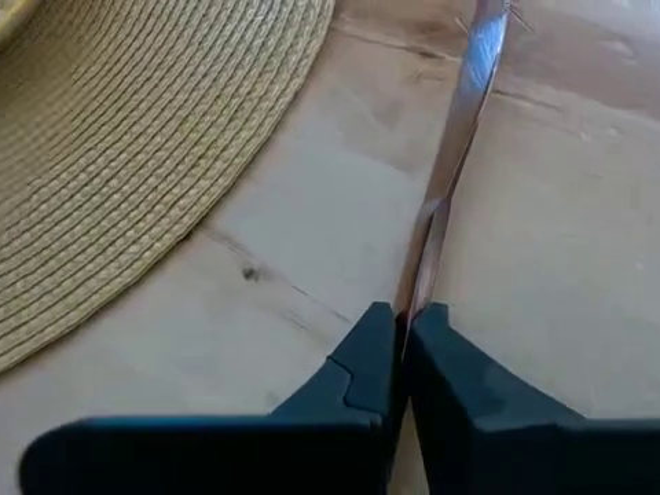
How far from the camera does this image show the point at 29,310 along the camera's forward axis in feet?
0.452

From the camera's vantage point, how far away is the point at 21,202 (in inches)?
6.03

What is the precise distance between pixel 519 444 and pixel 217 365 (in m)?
0.090

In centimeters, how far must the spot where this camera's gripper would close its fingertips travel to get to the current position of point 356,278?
1.8

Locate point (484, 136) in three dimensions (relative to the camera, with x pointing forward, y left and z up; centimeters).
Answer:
(12.4, -4.4, 3.1)

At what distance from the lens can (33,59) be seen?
0.177 m

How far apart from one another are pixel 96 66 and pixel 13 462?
132mm

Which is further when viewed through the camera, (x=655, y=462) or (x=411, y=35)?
(x=411, y=35)

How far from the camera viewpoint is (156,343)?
126mm

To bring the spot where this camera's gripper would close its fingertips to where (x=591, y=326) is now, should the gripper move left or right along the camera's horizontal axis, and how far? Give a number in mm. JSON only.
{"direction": "right", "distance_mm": 45}

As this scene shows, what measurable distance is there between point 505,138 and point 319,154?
5.4 centimetres

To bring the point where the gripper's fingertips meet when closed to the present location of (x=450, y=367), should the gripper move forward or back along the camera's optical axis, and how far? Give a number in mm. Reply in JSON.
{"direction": "back", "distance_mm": 37}

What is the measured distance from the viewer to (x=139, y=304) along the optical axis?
131 millimetres

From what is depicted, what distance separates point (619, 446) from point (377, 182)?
100 mm

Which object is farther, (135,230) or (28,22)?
(28,22)

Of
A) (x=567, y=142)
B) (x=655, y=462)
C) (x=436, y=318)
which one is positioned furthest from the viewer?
(x=567, y=142)

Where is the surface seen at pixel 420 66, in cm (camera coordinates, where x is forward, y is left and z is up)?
(13.6, -2.8, 5.6)

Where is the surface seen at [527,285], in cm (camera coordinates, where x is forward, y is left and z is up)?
(10.8, -4.9, -0.9)

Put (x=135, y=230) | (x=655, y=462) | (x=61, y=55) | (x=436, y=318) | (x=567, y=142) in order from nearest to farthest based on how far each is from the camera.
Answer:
(x=655, y=462) → (x=436, y=318) → (x=567, y=142) → (x=135, y=230) → (x=61, y=55)

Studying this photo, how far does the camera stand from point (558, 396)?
98 mm

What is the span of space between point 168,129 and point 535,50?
0.385ft

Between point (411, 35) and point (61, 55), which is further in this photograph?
point (61, 55)

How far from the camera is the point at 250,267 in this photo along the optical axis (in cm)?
12.7

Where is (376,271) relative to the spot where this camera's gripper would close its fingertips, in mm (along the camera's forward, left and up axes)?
(10, 5, 12)

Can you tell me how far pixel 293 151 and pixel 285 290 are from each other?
4.3 cm

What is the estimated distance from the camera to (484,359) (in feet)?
0.242

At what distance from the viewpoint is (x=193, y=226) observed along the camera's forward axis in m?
0.134
